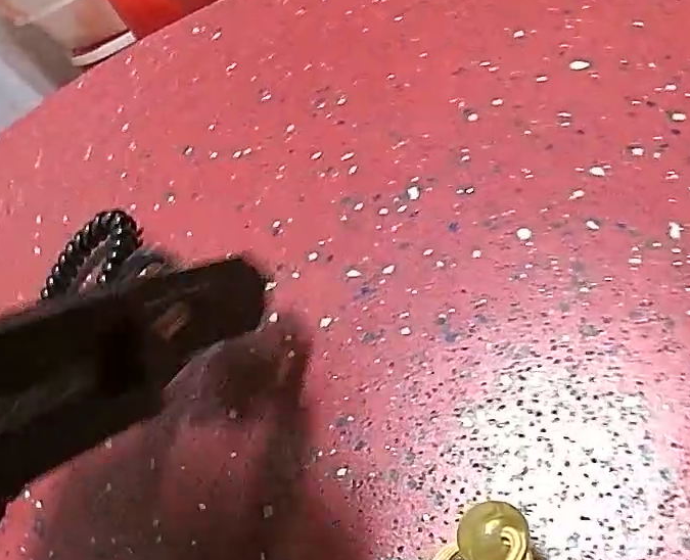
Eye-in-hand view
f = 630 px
Q: Pick the farther one: pixel 334,175 or pixel 654,465. Return JSON.
A: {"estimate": "pixel 334,175"}
Q: What depth would a depth sensor at the camera report for pixel 504,52 (centimetres)? Return JSON.
A: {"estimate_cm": 20.6}
Q: Which is farther out, pixel 643,232 or pixel 336,143? Return JSON.
A: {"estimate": "pixel 336,143"}
Q: Give the depth of pixel 549,496 relative to the camera. Give it in centimetres. Return JSON.
A: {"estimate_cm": 12.4}
